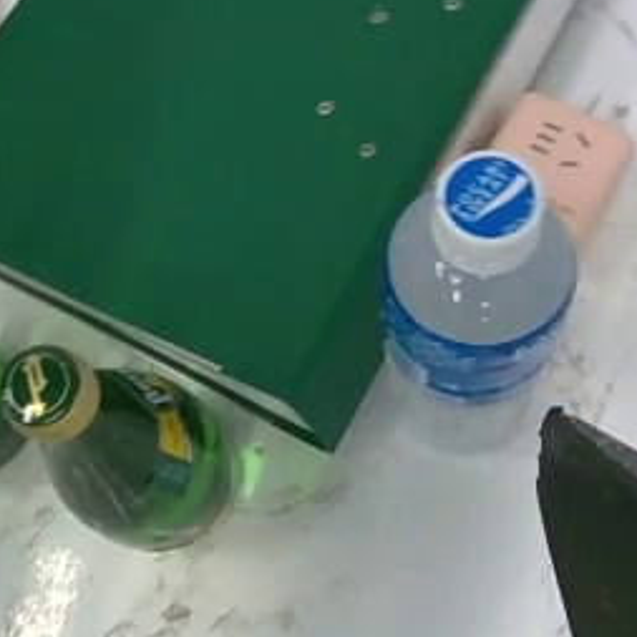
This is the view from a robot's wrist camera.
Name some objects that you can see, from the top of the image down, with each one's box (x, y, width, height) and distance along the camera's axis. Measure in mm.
- pink power adapter: [491, 93, 143, 154]; 431 mm
- clear plastic water bottle: [383, 151, 194, 300]; 280 mm
- green glass bottle: [3, 345, 231, 206]; 335 mm

